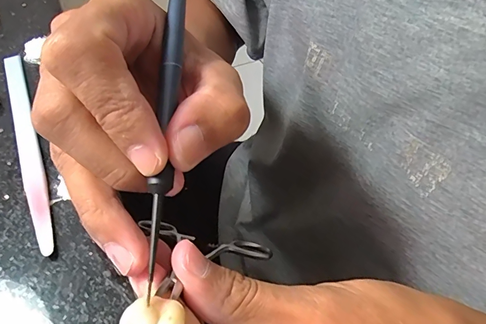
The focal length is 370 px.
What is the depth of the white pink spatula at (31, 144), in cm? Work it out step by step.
Edge pixels: (12, 56), (47, 256)
Real span ≈ 10.1 cm
Span in pixels = √((47 - 12)² + (256 - 56)²) = 203 px
Depth = focal length × real span / span in pixels = 370 × 10.1 / 203 = 18.4 cm
